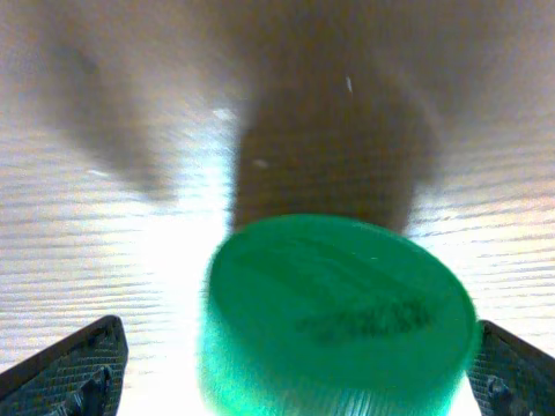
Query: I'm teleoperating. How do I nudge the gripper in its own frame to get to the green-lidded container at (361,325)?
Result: Right 1.5 centimeters, up 1.3 centimeters and back 0.8 centimeters
